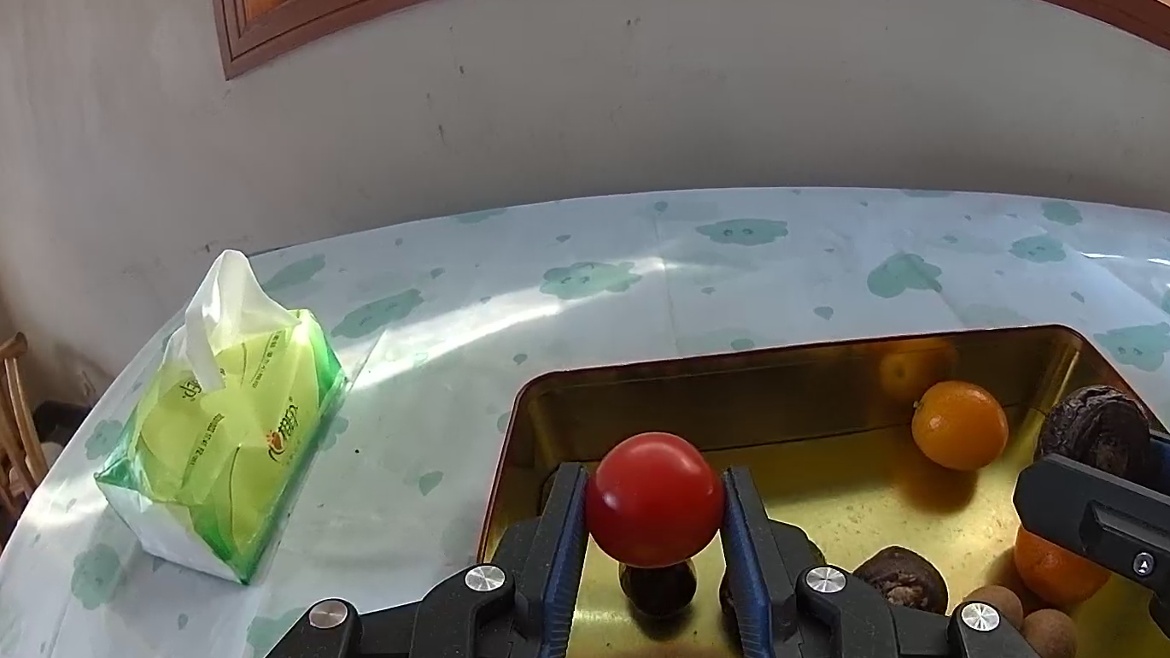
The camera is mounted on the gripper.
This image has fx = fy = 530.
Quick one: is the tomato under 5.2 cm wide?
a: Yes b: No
a
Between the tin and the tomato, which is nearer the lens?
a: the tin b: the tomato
b
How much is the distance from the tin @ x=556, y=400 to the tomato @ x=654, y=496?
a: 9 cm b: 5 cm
a
